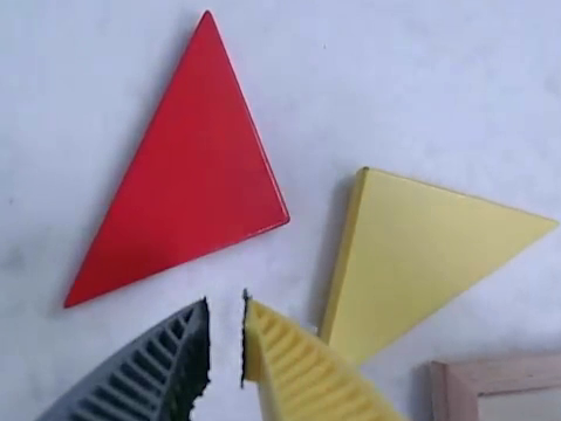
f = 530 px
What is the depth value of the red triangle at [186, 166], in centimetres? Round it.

~15 cm.

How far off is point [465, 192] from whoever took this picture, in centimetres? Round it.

~17 cm.

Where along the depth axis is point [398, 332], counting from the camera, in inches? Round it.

~6 in.

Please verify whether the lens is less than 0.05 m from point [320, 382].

No.

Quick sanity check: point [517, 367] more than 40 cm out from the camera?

No.

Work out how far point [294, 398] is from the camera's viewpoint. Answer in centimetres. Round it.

~9 cm.

